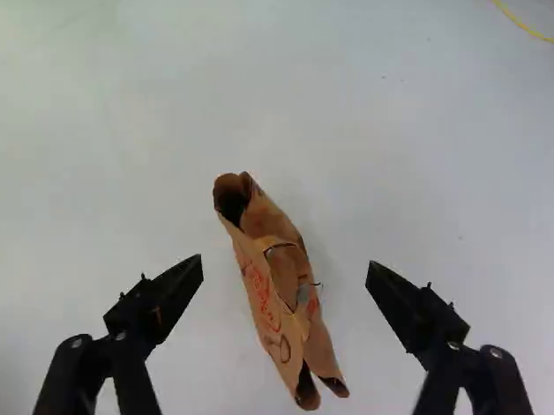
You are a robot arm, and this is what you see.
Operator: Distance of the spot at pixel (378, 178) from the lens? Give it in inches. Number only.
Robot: 27.4
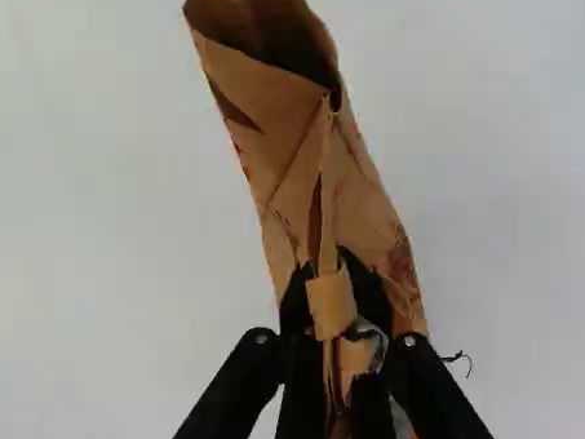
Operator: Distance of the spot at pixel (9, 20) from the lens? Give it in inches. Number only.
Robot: 28.1
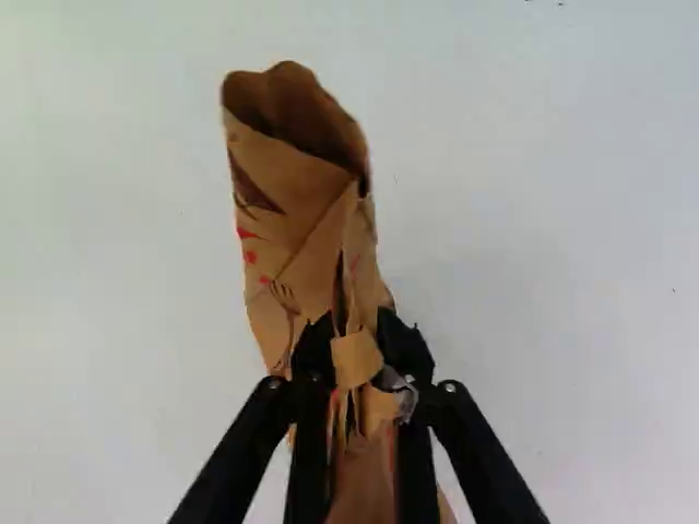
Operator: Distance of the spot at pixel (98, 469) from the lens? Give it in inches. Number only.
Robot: 14.7
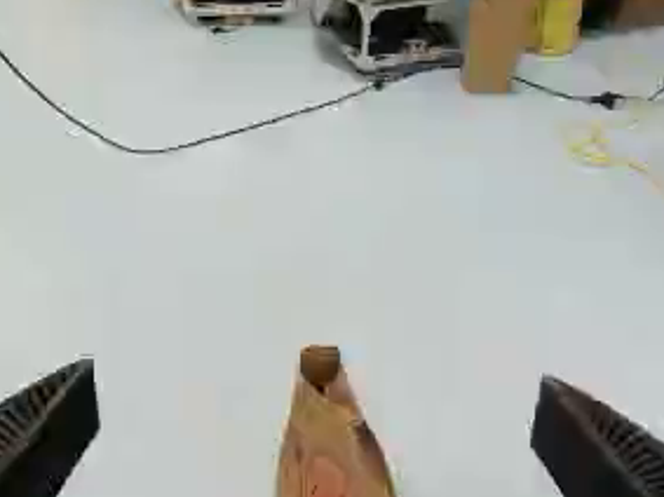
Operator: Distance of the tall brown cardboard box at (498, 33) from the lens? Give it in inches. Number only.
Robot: 89.4
